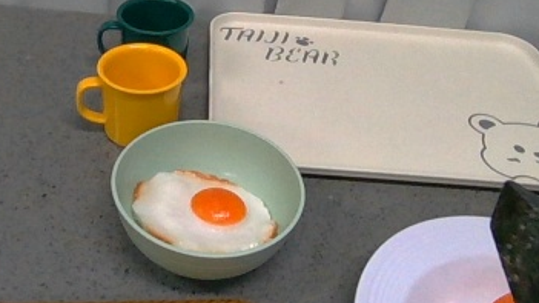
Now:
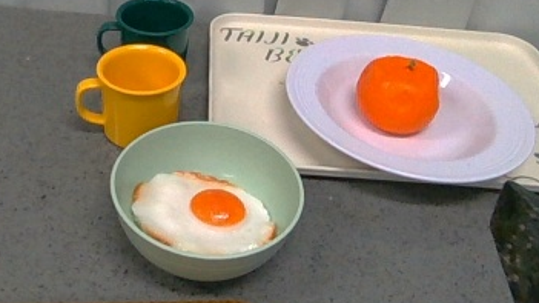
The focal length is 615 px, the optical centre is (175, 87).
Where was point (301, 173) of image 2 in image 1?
[302, 171]
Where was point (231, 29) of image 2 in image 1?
[231, 29]
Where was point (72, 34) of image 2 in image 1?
[73, 33]
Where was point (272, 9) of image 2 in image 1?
[272, 9]
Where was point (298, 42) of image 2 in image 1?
[298, 41]
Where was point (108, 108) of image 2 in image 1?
[108, 107]
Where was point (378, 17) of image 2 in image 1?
[378, 17]
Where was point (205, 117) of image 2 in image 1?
[205, 116]
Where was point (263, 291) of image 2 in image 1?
[263, 290]
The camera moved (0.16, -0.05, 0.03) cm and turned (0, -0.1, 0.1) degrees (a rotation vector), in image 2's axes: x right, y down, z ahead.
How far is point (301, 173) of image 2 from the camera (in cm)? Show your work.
In image 1: (302, 171)
Lens distortion: small
Corrected for the turn = (302, 171) rotated by (0, 0.1, -0.1) degrees = (303, 171)
Disparity in x = 303 - 301 = 2 px, too small to triangulate
Depth: about 52.5 cm
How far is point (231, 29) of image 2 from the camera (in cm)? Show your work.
In image 1: (231, 29)
Lens distortion: small
Corrected for the turn = (231, 29) rotated by (0, 0.1, -0.1) degrees = (232, 29)
Disparity in x = 232 - 231 = 1 px, too small to triangulate
Depth: about 73.2 cm
